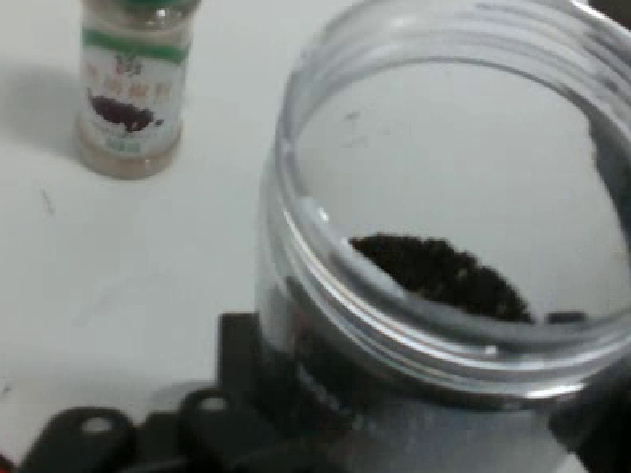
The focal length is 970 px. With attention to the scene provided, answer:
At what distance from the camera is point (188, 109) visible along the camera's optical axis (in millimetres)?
364

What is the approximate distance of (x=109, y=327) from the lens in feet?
1.002

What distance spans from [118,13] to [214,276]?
3.64 inches

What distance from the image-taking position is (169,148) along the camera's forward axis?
0.339 m

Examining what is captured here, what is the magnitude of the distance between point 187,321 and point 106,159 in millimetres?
66

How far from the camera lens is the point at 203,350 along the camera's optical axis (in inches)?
12.09

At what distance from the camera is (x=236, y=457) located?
126 millimetres

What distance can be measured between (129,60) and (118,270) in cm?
7.0

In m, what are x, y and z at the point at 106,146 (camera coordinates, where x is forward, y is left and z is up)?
(0.327, 0.071, 0.031)

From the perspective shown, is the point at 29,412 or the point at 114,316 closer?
the point at 29,412

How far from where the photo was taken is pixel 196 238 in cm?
33.1

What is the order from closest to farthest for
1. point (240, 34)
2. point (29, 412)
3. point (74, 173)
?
point (29, 412) < point (74, 173) < point (240, 34)

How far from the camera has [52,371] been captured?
0.293 m

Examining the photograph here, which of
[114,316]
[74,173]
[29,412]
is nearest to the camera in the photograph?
[29,412]

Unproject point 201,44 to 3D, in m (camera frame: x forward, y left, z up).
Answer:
(0.385, 0.045, 0.077)

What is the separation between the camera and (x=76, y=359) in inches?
11.69

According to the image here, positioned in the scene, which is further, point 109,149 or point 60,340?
point 109,149

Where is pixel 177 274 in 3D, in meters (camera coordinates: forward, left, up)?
(0.321, 0.046, -0.013)

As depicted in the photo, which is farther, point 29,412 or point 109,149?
point 109,149

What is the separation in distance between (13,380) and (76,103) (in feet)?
0.376

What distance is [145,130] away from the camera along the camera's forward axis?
322 mm

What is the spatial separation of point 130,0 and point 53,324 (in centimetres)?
10.4

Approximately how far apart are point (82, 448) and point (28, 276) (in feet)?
0.625
